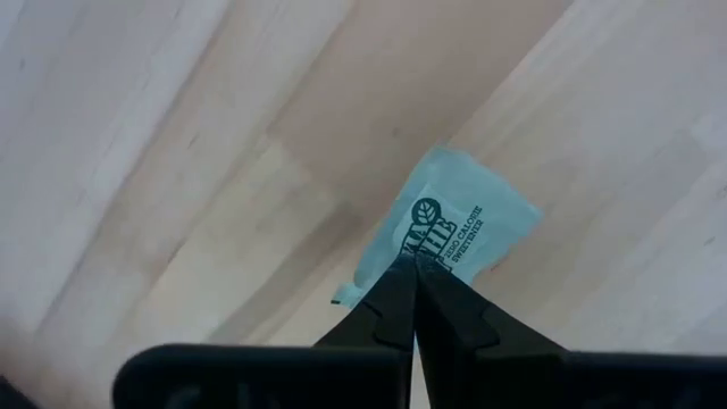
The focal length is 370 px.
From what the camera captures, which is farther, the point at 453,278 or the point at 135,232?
the point at 135,232

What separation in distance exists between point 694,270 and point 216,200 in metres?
0.154

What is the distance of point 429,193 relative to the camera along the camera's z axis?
0.112m

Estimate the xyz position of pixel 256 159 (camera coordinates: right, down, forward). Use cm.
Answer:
(-3.7, -1.7, 12.2)

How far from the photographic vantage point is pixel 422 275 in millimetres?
90

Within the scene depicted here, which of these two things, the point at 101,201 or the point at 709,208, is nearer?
the point at 709,208

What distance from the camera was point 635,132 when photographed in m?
0.106

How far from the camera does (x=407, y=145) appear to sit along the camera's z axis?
0.378 feet

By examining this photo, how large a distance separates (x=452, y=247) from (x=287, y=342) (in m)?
0.068

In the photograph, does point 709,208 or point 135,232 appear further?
point 135,232

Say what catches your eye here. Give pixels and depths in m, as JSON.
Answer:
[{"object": "pale green sachet", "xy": [449, 233], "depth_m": 0.113}]

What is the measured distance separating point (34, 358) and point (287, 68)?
154 millimetres

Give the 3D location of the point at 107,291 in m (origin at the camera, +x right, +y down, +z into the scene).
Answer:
(-0.098, 0.031, 0.137)

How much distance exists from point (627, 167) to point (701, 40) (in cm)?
3.8

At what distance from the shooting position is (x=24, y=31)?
0.124 m

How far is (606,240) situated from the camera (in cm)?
11.2

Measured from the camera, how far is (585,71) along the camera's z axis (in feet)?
0.346

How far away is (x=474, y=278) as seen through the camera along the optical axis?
11.8cm
